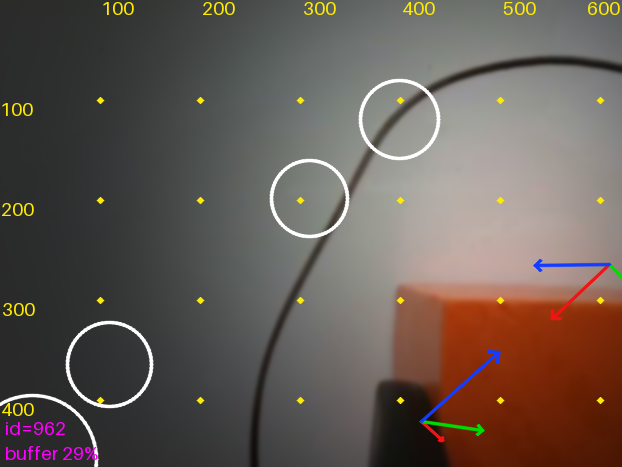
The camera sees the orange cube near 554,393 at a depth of 4 inches.
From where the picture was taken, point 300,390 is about 6 inches away.
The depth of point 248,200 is 6 inches.
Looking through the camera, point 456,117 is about 6 inches away.
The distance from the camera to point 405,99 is 6 inches.
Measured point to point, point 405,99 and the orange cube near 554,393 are 3 inches apart.
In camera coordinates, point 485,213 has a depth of 6 inches.
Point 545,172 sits 6 inches from the camera.
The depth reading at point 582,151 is 6 inches.
